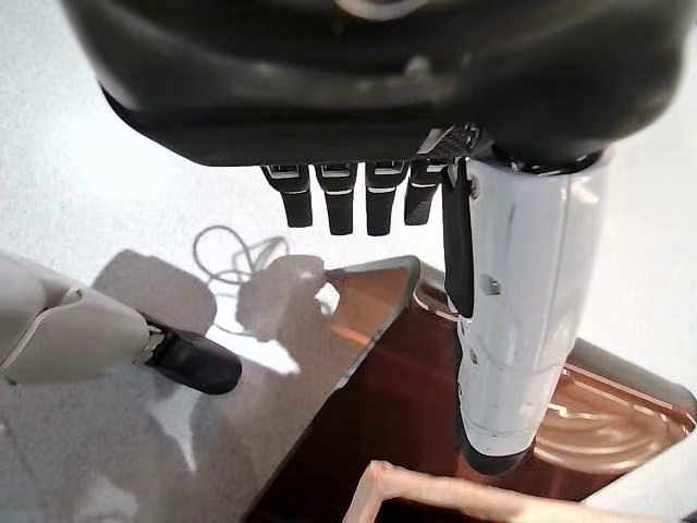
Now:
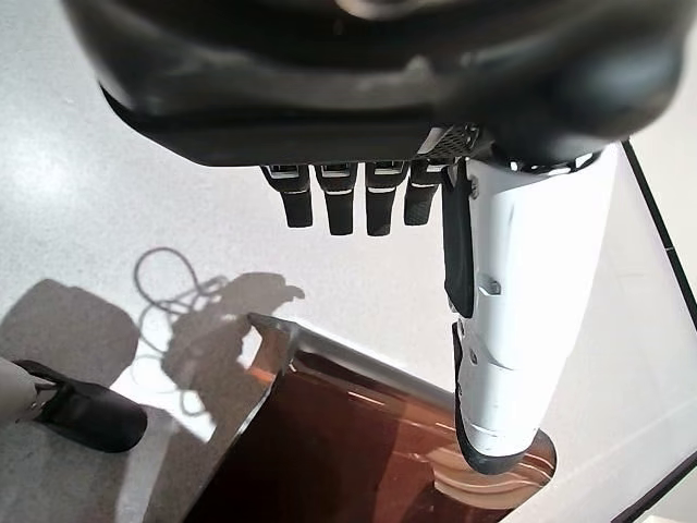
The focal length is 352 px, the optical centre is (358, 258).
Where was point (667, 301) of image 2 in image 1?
out of view
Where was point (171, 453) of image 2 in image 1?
[263, 399]
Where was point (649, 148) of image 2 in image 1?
out of view
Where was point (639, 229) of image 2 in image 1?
out of view
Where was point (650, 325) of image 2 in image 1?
out of view
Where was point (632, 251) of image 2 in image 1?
out of view
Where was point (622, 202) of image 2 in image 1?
out of view
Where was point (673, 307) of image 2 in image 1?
out of view
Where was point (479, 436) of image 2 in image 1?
on the gripper
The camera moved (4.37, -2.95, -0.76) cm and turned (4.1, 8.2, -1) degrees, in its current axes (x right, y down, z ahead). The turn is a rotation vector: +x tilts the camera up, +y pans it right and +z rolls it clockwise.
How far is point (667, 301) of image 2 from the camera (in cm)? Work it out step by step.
Same point in image 1: out of view, so can't triangulate
Depth by eye ≈ 118.3 cm
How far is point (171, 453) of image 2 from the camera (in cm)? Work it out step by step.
Same point in image 1: (263, 399)
Lens distortion: small
Without the rotation = (263, 399) rotated by (-4.1, -8.2, 1) degrees = (199, 435)
Shift in x = 199 - 171 = 28 px
Pixels from centre = 199 - 358 = -159 px
Depth = (focal length · move right - pixels from centre · move ahead) / shift = (352 · 4.37 - (-159) · (-0.76)) / 28 = (1538.24 - 120.84) / 28 = 1417.4 / 28 = 50.6 cm
